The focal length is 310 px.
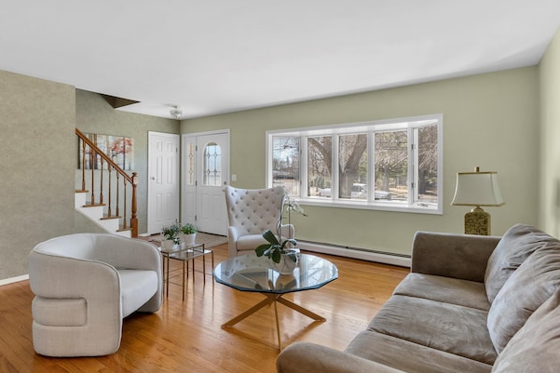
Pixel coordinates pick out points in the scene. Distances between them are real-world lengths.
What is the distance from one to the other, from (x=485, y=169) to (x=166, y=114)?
515 cm

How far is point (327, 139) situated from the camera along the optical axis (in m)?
4.79

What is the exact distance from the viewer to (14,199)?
3420 millimetres

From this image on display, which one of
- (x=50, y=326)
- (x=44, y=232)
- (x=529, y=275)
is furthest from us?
(x=44, y=232)

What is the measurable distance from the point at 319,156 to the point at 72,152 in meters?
3.30

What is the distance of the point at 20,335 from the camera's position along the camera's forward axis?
91.2 inches

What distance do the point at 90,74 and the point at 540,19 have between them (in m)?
4.20

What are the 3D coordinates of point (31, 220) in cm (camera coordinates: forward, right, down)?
(355, -277, 39)

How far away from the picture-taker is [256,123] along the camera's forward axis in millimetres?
5320

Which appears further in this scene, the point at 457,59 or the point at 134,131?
the point at 134,131

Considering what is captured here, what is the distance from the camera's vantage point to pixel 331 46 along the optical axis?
2710 millimetres

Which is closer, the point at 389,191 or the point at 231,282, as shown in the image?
the point at 231,282

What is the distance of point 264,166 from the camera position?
17.2 feet

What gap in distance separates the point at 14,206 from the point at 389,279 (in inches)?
163

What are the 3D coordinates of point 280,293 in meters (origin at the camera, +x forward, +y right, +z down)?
(2.03, 0.01, 0.69)

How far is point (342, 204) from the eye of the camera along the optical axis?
4.47 m

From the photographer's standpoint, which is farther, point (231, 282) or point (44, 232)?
point (44, 232)

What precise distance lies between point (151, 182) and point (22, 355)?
13.5 feet

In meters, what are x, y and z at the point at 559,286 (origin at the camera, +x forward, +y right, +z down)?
(1.05, 0.95, 0.34)

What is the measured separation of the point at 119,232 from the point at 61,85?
2.00 meters

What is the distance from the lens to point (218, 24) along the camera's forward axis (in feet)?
7.74

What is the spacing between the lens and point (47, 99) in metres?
3.66

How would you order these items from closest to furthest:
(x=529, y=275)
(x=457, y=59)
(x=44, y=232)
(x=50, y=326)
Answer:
(x=529, y=275), (x=50, y=326), (x=457, y=59), (x=44, y=232)
